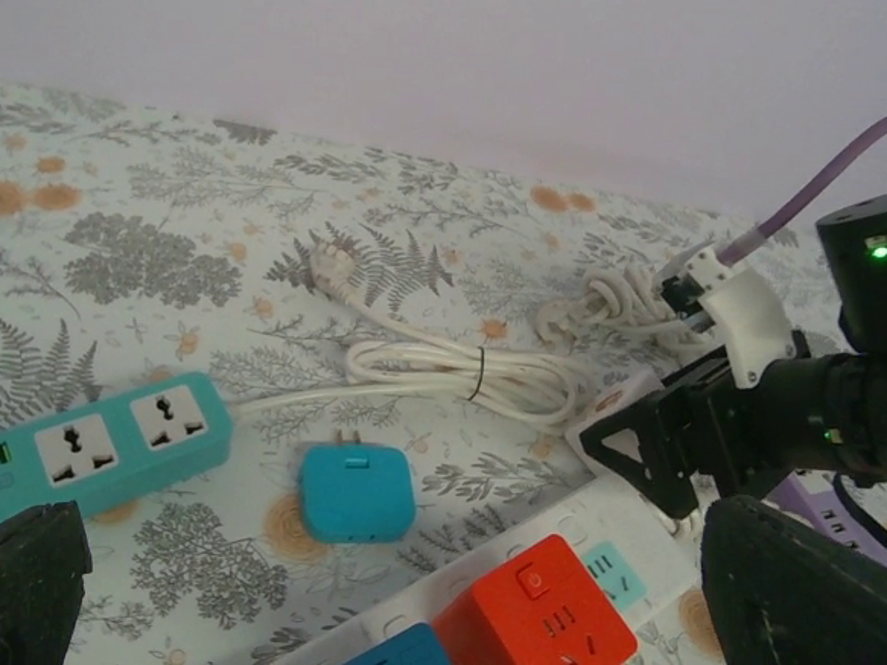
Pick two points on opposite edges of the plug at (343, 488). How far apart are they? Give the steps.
Physical size: about 6.6 cm
Endpoints: (300, 490), (411, 486)
Apparent size = sqrt((411 - 300)^2 + (490 - 486)^2) = 111 px
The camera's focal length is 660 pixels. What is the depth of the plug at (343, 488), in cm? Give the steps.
Depth = focal length * physical size / apparent size = 660 * 6.6 / 111 = 39.2 cm
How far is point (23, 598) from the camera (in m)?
0.080
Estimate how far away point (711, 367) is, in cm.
36.8
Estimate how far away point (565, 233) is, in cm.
63.9
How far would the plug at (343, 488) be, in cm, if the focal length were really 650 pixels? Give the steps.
Depth = focal length * physical size / apparent size = 650 * 6.6 / 111 = 38.6 cm
